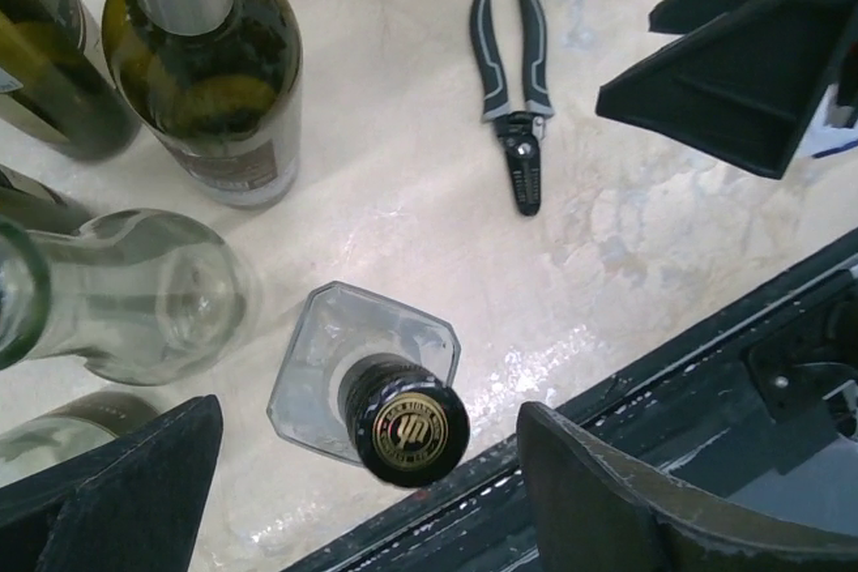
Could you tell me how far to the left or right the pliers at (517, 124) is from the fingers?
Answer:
9.9 cm right
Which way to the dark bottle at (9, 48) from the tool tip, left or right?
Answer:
Left
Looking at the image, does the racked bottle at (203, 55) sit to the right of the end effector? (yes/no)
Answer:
No
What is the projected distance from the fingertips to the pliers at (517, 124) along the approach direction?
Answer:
Around 31.0 cm
